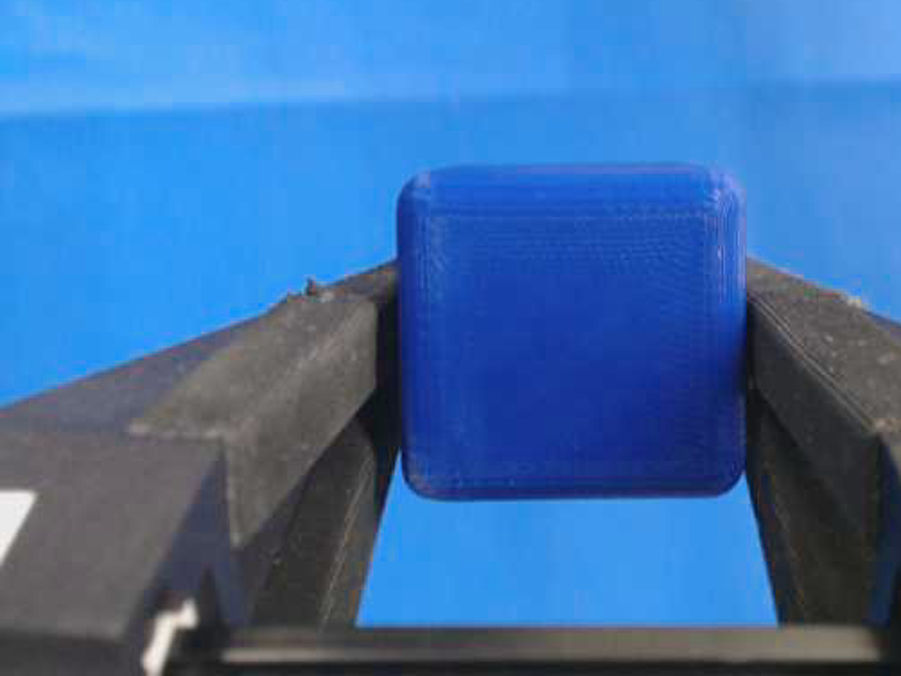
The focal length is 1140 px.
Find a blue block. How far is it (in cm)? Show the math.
Position in the image: (571, 332)
Endpoints: (399, 333), (745, 333)
Span in the image = 745 - 399 = 346 px
Actual span ~ 4.2 cm
Depth = focal length * actual span / span in the image = 1140 * 4.2 / 346 = 13.8 cm
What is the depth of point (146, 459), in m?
0.092
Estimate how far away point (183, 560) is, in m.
0.092
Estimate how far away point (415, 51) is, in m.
0.354
